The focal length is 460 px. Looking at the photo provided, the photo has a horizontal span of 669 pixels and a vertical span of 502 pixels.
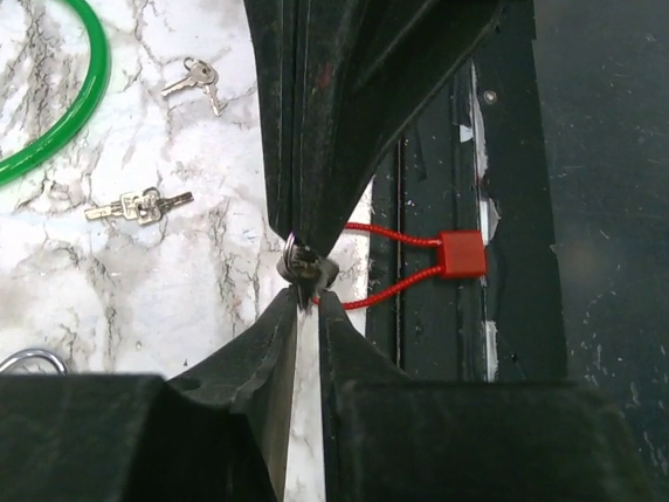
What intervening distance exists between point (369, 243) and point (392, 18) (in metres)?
0.250

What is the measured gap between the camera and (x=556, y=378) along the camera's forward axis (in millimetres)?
332

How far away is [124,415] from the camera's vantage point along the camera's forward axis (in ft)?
0.109

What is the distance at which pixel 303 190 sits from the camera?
97mm

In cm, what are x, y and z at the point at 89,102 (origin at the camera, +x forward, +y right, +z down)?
(33.1, -18.0, -10.9)

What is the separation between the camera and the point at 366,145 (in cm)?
10.6

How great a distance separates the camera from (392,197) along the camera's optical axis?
1.175 feet

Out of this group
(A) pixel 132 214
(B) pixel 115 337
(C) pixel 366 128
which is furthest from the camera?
(A) pixel 132 214

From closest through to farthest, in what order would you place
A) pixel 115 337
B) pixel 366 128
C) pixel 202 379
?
pixel 202 379
pixel 366 128
pixel 115 337

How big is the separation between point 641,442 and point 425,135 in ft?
0.913

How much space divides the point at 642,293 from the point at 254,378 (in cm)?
38.4

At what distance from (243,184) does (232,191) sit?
10 millimetres

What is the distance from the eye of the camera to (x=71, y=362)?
28.7cm

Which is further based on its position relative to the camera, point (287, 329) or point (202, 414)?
point (287, 329)

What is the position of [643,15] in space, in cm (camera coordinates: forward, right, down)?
(45.2, 30.7, -23.4)

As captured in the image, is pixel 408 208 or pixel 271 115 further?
pixel 408 208

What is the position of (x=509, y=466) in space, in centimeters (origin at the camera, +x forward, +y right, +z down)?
(3.0, 1.1, 1.4)

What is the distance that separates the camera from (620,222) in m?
0.379

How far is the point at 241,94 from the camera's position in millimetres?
359

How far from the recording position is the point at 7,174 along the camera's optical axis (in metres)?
0.307

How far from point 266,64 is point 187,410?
0.071m

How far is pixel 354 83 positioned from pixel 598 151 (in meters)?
0.382

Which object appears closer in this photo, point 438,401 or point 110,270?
point 438,401
